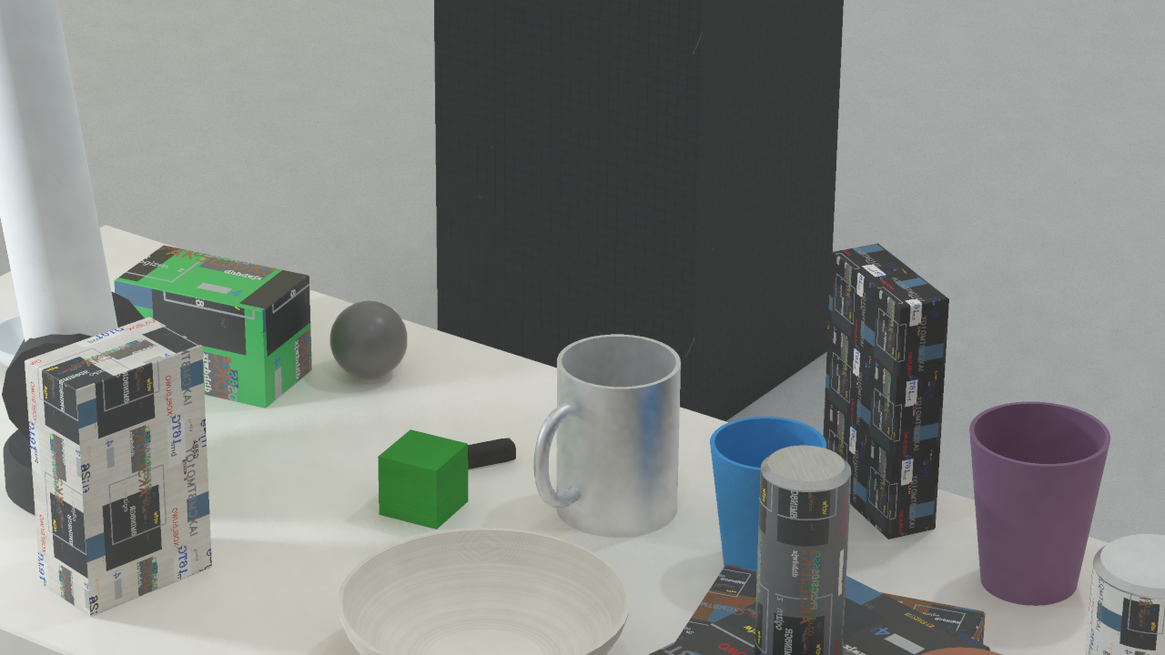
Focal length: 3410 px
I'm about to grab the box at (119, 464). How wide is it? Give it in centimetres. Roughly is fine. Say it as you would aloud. Eleven centimetres
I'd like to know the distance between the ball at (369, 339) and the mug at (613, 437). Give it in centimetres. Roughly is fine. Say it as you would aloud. Twenty-eight centimetres
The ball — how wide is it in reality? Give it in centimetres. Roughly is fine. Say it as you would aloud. Six centimetres
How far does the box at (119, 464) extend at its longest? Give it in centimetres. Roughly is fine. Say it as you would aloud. Eighteen centimetres
